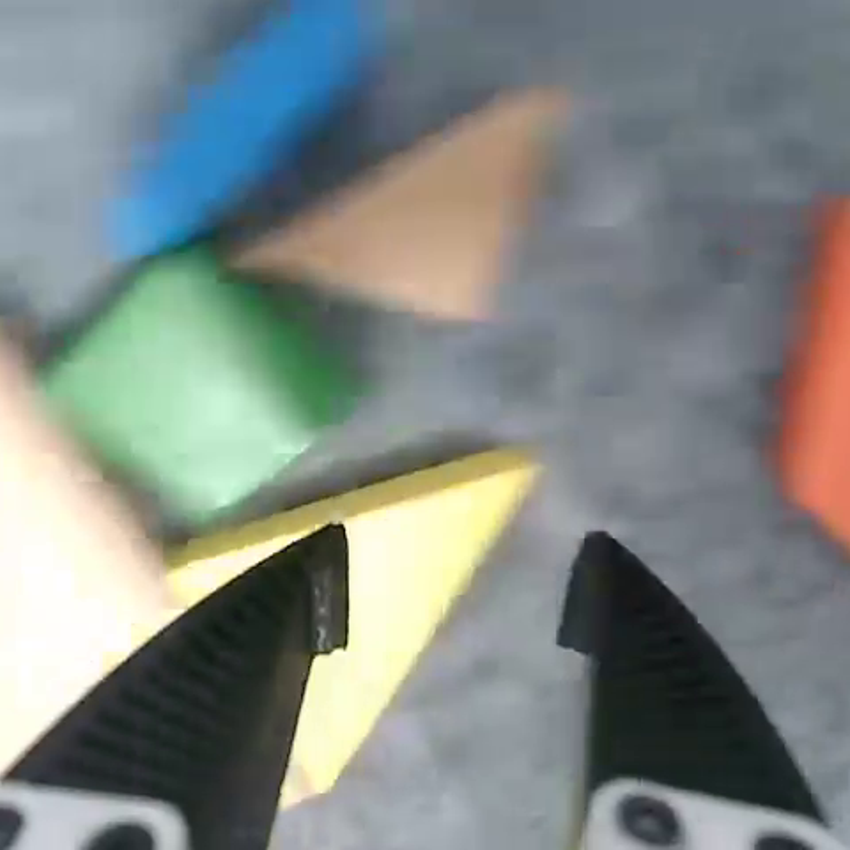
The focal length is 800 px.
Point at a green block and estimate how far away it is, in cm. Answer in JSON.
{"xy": [195, 388], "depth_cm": 12.6}
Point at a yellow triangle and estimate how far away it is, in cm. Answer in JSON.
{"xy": [424, 530], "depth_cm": 14.3}
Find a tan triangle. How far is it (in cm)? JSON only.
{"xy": [415, 238], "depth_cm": 11.4}
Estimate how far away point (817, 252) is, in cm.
12.3
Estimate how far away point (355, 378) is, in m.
0.14
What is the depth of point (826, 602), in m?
0.16
